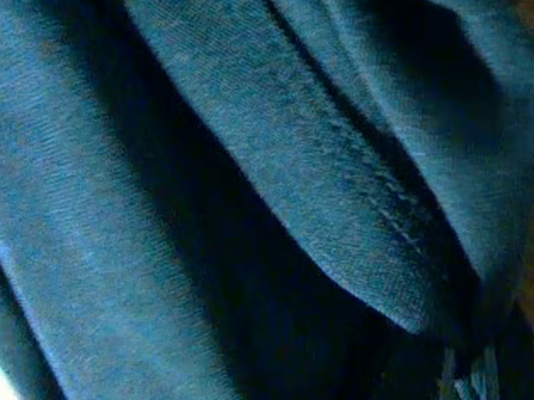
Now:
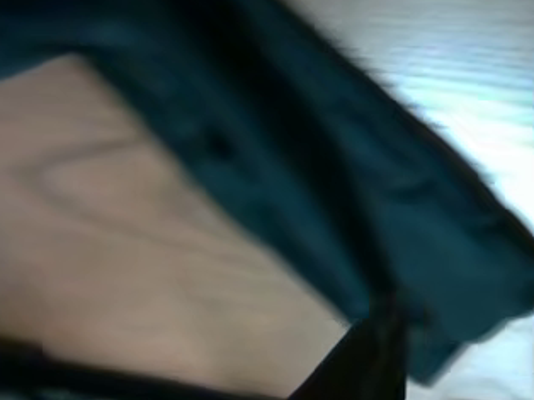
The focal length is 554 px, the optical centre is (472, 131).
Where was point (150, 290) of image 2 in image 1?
out of view
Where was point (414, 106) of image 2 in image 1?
out of view
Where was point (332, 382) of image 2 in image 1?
on the gripper
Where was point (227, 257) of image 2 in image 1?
out of view
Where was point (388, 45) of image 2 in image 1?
out of view
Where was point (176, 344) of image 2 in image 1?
out of view
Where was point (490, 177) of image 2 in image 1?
out of view
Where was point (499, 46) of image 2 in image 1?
out of view
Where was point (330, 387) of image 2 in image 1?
on the gripper
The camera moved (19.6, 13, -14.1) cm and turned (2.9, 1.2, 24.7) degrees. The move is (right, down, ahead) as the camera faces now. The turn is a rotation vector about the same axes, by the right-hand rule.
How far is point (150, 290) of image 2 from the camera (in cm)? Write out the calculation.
Same point in image 1: out of view, so can't triangulate
Estimated depth ≈ 34.5 cm
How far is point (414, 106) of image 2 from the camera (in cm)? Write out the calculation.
Same point in image 1: out of view, so can't triangulate
Estimated depth ≈ 25.3 cm
